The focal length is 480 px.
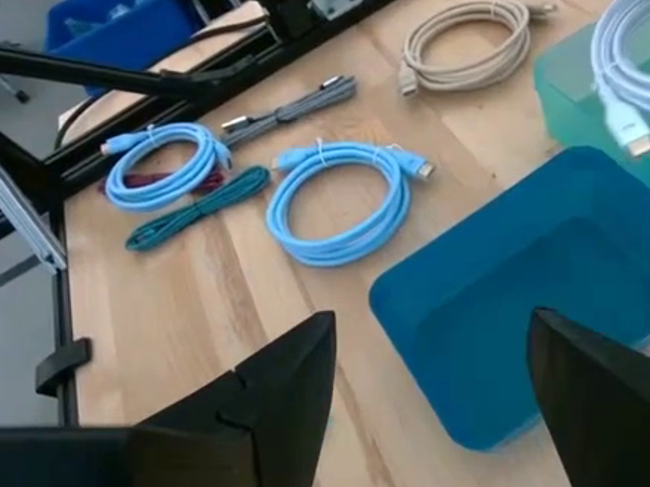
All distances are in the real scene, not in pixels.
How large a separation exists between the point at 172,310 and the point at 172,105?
277 mm

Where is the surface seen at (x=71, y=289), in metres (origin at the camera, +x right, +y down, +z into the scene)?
(-0.266, 0.049, 0.542)

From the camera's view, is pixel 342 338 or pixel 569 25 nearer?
pixel 342 338

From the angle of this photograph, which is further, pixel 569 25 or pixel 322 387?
pixel 569 25

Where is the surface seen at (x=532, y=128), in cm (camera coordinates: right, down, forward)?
(18.5, -10.3, 41.1)

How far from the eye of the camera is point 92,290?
0.53 meters

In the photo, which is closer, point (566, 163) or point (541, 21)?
point (566, 163)

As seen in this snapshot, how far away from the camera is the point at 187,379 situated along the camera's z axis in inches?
16.70

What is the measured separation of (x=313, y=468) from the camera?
87mm

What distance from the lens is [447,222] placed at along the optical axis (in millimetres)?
398

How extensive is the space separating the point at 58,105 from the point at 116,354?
2.61 m

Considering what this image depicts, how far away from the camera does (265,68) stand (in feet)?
1.96

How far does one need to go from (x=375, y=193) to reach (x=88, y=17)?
2.36 meters

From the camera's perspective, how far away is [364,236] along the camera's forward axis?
0.40 meters

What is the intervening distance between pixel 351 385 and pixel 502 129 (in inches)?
10.31

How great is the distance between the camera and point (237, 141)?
1.812 ft

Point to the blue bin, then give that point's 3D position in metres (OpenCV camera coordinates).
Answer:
(557, 296), at (0.167, 0.038, 0.329)

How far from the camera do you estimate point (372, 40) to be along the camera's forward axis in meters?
0.56
